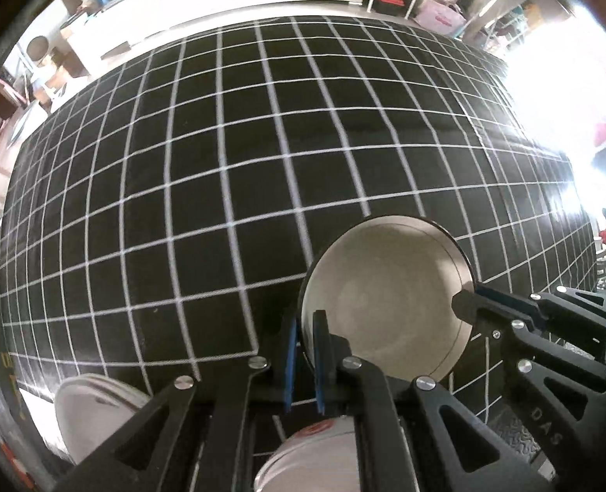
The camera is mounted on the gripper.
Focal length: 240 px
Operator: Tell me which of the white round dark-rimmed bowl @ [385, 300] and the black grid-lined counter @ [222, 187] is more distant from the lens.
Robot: The black grid-lined counter.
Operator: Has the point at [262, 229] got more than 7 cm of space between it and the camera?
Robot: Yes.
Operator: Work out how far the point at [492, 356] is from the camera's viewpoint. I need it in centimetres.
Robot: 16.2 cm.
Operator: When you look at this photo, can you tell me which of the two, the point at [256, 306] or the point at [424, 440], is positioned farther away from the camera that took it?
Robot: The point at [256, 306].
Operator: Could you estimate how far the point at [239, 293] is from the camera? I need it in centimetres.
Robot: 15.9 cm.
